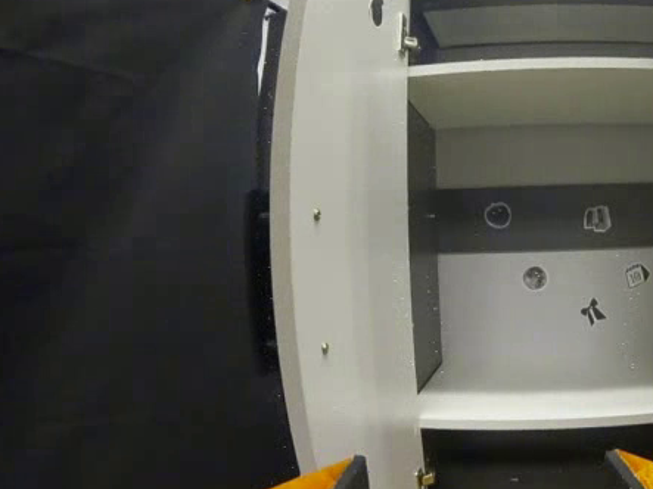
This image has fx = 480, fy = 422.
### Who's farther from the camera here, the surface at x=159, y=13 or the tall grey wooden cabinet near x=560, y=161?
The surface at x=159, y=13.

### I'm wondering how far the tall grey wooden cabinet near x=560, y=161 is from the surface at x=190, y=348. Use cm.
84.7 centimeters.

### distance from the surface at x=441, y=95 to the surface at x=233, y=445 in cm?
98.3 centimeters.

